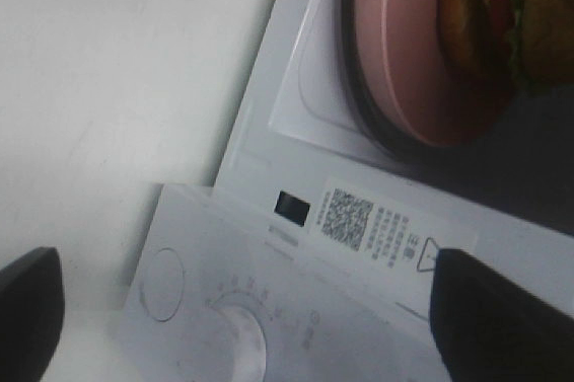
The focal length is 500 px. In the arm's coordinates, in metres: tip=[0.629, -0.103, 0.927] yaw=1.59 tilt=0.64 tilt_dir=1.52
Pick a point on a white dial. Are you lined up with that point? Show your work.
White dial: pixel (230, 344)
Going straight down, the gripper lands at: (32, 101)
Offset right in the picture ≈ 0.028 m
Offset up in the picture ≈ -0.072 m
Picture right, in the arm's axes = (cos(yaw), sin(yaw)) = (cos(1.59), sin(1.59)) = (-0.019, 1.000)
Picture up, in the arm's axes = (-sin(yaw), cos(yaw)) = (-1.000, -0.019)
Move = offset right · picture right + offset up · picture up = 0.028 · (-0.019, 1.000) + (-0.072) · (-1.000, -0.019) = (0.071, 0.029) m
New position = tip + move = (0.629, -0.103) + (0.071, 0.029) = (0.700, -0.074) m
Length of the move = √(0.071² + 0.029²) = 0.077 m
Lined up (within 0.02 m)? 0.077 ≥ 0.02, so no
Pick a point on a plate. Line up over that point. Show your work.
Plate: pixel (402, 61)
Going straight down, the gripper lands at: (32, 101)
Offset right in the picture ≈ 0.208 m
Offset up in the picture ≈ 0.004 m
Picture right, in the arm's axes = (cos(yaw), sin(yaw)) = (cos(1.59), sin(1.59)) = (-0.019, 1.000)
Picture up, in the arm's axes = (-sin(yaw), cos(yaw)) = (-1.000, -0.019)
Move = offset right · picture right + offset up · picture up = 0.208 · (-0.019, 1.000) + 0.004 · (-1.000, -0.019) = (-0.008, 0.208) m
New position = tip + move = (0.629, -0.103) + (-0.008, 0.208) = (0.621, 0.105) m
Length of the move = √((-0.008)² + 0.208²) = 0.208 m
Lined up before moving (within 0.02 m)? 0.208 ≥ 0.02, so no
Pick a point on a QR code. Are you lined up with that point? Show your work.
QR code: pixel (346, 217)
Going straight down, the gripper lands at: (32, 101)
Offset right in the picture ≈ 0.074 m
Offset up in the picture ≈ -0.024 m
Picture right, in the arm's axes = (cos(yaw), sin(yaw)) = (cos(1.59), sin(1.59)) = (-0.019, 1.000)
Picture up, in the arm's axes = (-sin(yaw), cos(yaw)) = (-1.000, -0.019)
Move = offset right · picture right + offset up · picture up = 0.074 · (-0.019, 1.000) + (-0.024) · (-1.000, -0.019) = (0.023, 0.074) m
New position = tip + move = (0.629, -0.103) + (0.023, 0.074) = (0.652, -0.029) m
Length of the move = √(0.023² + 0.074²) = 0.077 m
Lined up (within 0.02 m)? 0.077 ≥ 0.02, so no
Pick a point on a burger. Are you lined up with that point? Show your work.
Burger: pixel (508, 10)
Going straight down, the gripper lands at: (32, 101)
Offset right in the picture ≈ 0.237 m
Offset up in the picture ≈ 0.037 m
Picture right, in the arm's axes = (cos(yaw), sin(yaw)) = (cos(1.59), sin(1.59)) = (-0.019, 1.000)
Picture up, in the arm's axes = (-sin(yaw), cos(yaw)) = (-1.000, -0.019)
Move = offset right · picture right + offset up · picture up = 0.237 · (-0.019, 1.000) + 0.037 · (-1.000, -0.019) = (-0.042, 0.236) m
New position = tip + move = (0.629, -0.103) + (-0.042, 0.236) = (0.587, 0.133) m
Length of the move = √((-0.042)² + 0.236²) = 0.240 m
Lined up (within 0.02 m)? 0.240 ≥ 0.02, so no
